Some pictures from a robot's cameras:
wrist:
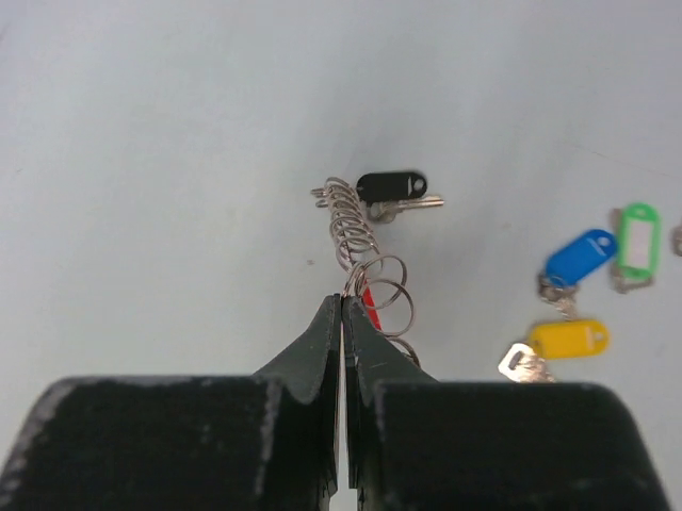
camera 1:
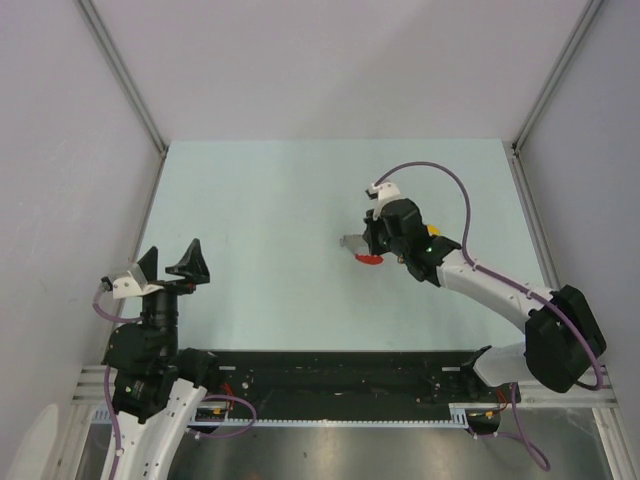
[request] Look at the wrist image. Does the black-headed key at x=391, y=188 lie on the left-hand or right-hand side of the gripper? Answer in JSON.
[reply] {"value": "right"}
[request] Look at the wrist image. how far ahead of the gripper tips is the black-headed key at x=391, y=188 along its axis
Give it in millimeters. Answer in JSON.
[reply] {"value_mm": 138}
